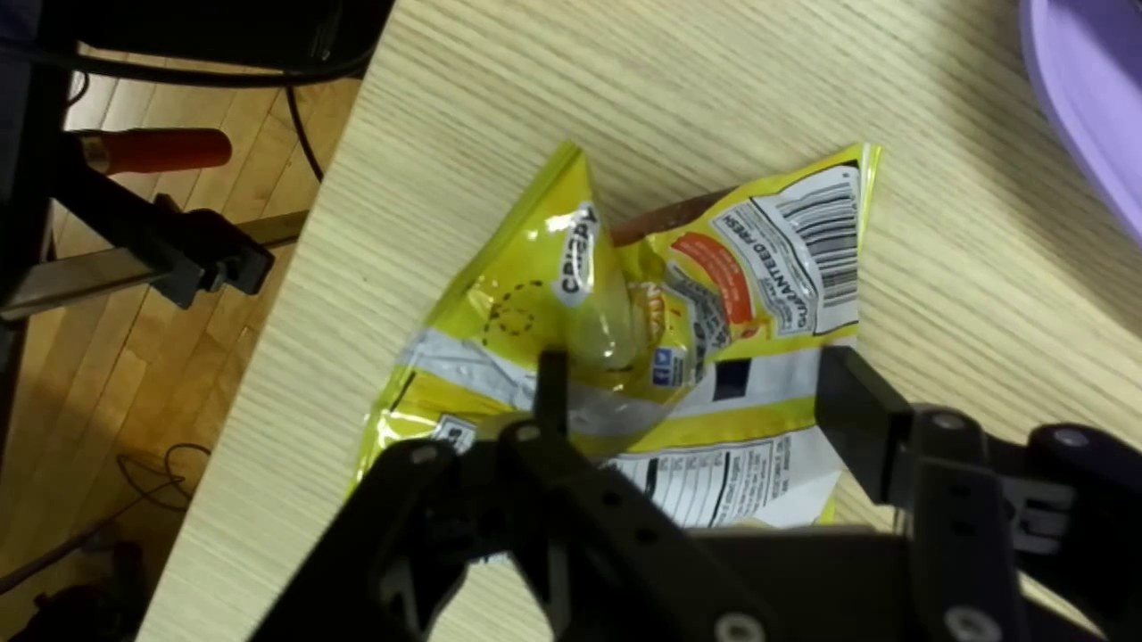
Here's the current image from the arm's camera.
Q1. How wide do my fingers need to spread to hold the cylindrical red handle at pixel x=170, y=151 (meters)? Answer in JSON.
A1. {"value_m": 0.022}

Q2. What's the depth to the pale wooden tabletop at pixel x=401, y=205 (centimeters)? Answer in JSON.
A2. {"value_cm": 22.0}

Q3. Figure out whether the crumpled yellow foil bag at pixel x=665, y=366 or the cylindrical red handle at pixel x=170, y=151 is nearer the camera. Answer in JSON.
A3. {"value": "crumpled yellow foil bag"}

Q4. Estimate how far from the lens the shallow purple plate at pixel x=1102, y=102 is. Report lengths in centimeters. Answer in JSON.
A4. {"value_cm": 17.5}

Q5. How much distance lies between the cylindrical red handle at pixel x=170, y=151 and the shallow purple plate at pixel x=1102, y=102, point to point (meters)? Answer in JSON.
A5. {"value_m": 0.384}

